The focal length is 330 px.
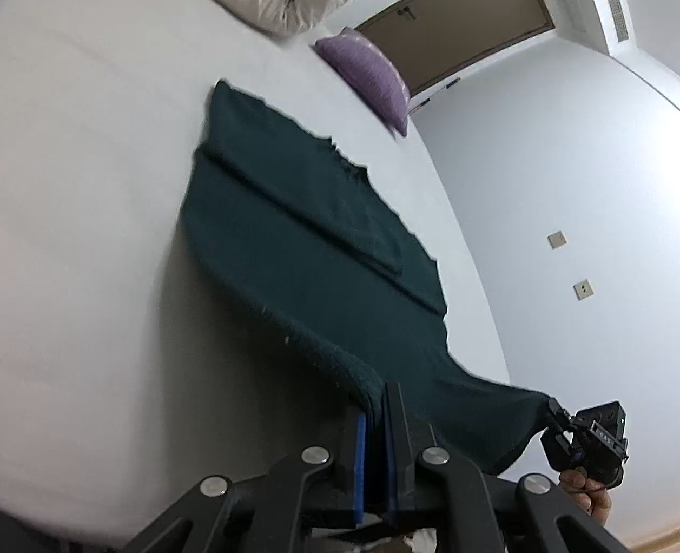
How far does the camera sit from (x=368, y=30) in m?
2.44

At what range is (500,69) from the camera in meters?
2.38

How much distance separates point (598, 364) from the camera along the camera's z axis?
1.17 metres

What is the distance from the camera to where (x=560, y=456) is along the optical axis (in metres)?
0.36

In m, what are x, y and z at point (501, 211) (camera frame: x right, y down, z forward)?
(0.978, -0.413, 1.840)

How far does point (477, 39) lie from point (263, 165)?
3.26 metres

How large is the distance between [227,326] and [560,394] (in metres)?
1.60

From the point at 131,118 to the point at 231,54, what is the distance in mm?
283

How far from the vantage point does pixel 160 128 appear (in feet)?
0.85

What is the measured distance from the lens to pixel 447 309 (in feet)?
1.91

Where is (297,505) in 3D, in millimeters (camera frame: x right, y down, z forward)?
(-10, 48, 58)

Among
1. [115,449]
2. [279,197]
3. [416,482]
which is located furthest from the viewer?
[279,197]

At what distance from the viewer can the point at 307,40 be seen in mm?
805

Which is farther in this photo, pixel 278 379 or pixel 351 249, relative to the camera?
pixel 351 249

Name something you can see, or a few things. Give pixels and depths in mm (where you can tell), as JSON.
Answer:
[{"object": "white bed", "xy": [57, 232]}, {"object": "dark teal garment", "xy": [316, 254], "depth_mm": 370}, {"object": "purple pillow", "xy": [371, 75], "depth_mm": 866}]

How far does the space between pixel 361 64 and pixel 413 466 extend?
40.60 inches

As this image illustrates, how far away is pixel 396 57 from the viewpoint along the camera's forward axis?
8.708ft

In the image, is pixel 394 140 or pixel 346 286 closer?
pixel 346 286
